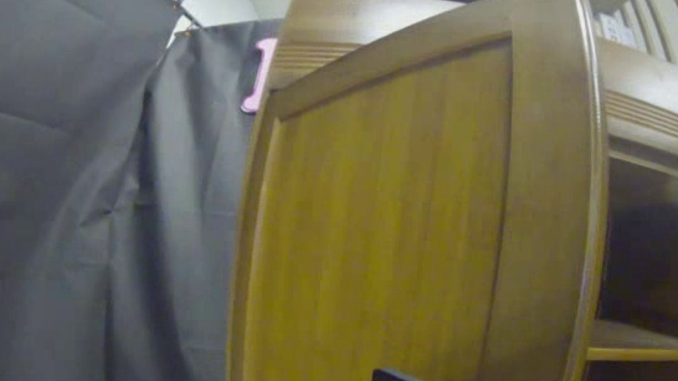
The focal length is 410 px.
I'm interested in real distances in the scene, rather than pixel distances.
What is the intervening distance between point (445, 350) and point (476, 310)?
0.02 m

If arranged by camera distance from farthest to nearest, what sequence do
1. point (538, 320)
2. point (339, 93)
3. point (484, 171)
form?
point (339, 93) → point (484, 171) → point (538, 320)

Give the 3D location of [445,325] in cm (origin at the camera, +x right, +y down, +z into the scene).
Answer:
(3.8, 5.4, 13.1)

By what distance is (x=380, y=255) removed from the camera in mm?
159

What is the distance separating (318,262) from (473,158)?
86mm

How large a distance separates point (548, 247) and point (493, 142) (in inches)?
2.08

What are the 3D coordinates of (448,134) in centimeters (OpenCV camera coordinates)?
(4.3, -2.7, 15.6)

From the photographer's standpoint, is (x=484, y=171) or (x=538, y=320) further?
(x=484, y=171)

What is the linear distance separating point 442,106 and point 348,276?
0.09 m

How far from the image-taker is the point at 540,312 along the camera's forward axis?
0.332 feet

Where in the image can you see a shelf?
[646,341]

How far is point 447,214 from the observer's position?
0.15m

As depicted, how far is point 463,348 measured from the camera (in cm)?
12.3

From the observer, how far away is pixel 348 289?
164mm

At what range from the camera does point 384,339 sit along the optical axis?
145mm

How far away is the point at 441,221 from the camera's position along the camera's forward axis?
0.15m

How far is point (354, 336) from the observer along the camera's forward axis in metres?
0.15

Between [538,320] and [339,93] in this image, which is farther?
[339,93]
